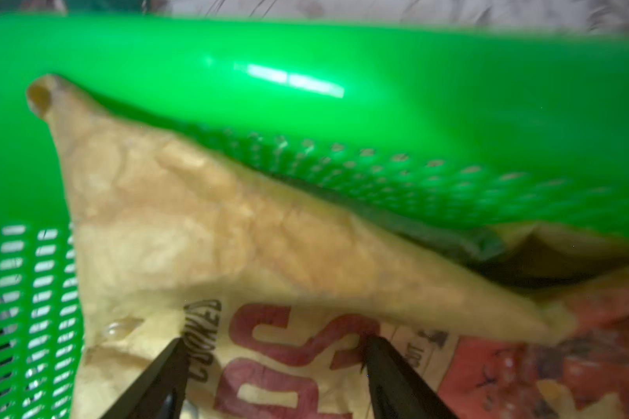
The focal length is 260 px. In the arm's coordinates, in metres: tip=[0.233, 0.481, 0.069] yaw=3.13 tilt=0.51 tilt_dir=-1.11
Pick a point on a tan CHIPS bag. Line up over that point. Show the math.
Tan CHIPS bag: at (275, 380)
Where the gripper would land: (279, 354)
Offset right in the image ≈ 0.002 m
Offset up in the image ≈ 0.000 m
Image right, in the arm's axes = (cos(yaw), sin(yaw)) = (cos(3.13), sin(3.13)) = (-1.000, 0.012)
Image up, in the arm's axes = (-sin(yaw), cos(yaw)) = (-0.012, -1.000)
Move = offset right × image right + offset up × image up = 0.002 × (-1.000, 0.012) + 0.000 × (-0.012, -1.000) = (-0.002, 0.000) m
New position = tip + move = (0.233, 0.481) + (-0.002, 0.000) = (0.231, 0.481) m
Length of the move = √((-0.002)² + 0.000²) = 0.002 m
Lined up already (within 0.02 m)? 0.002 < 0.02, so yes
